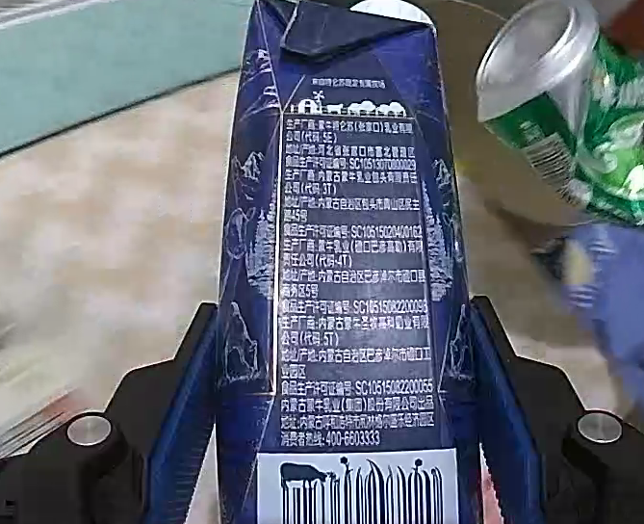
Point to the upright carton. Answer: column 347, row 259
